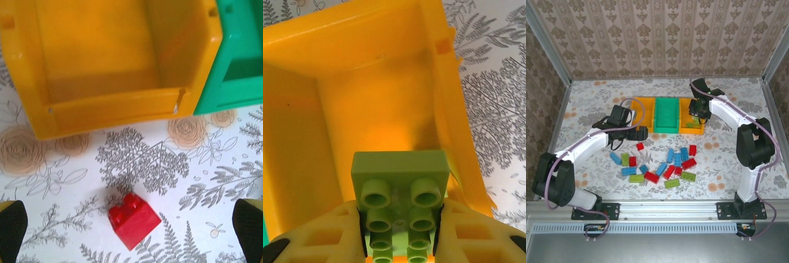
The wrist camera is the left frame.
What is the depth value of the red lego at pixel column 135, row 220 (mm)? around 156 mm
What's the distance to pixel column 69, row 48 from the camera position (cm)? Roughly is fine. around 18 cm
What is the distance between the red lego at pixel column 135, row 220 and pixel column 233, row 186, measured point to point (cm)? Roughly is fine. around 11 cm
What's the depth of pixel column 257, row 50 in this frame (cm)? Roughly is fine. around 23 cm
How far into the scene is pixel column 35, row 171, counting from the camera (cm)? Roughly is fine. around 17 cm
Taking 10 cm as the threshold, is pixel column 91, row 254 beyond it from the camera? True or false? true
